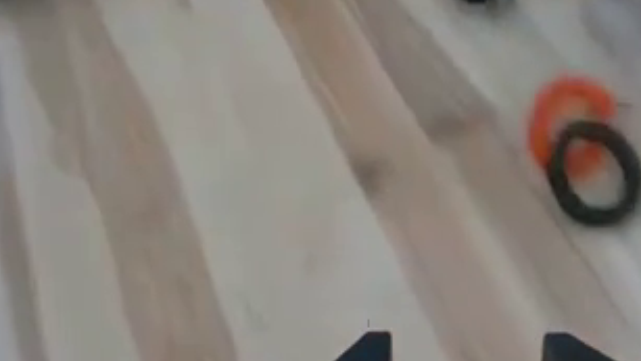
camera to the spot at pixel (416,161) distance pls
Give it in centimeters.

35.3 cm.

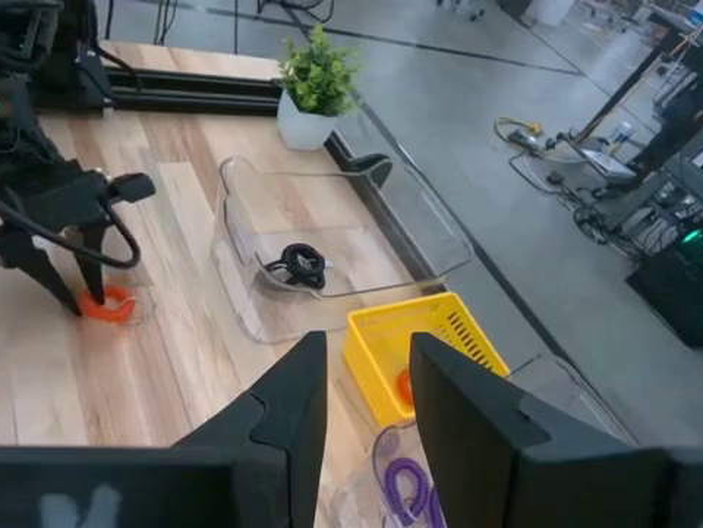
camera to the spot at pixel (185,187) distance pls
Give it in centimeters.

56.9 cm.

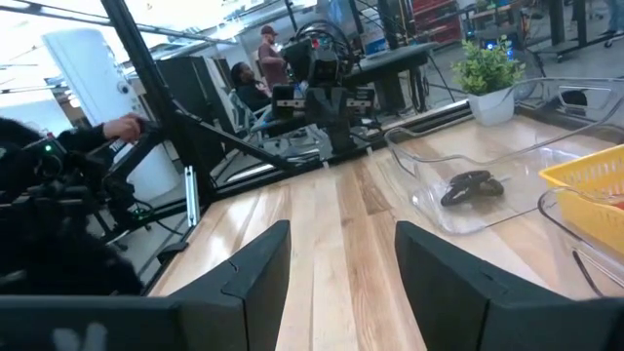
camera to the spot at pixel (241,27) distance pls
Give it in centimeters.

429.6 cm.

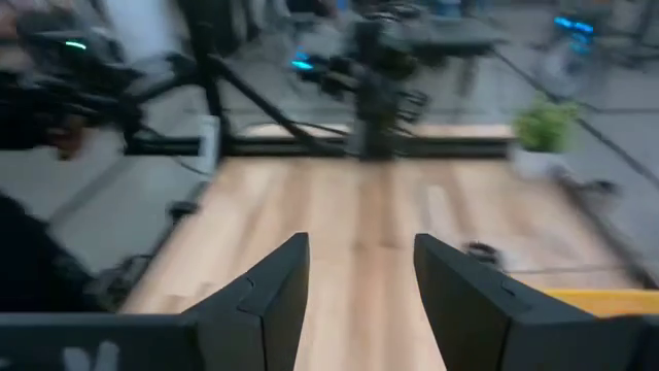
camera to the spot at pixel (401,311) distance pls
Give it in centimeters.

45.3 cm.

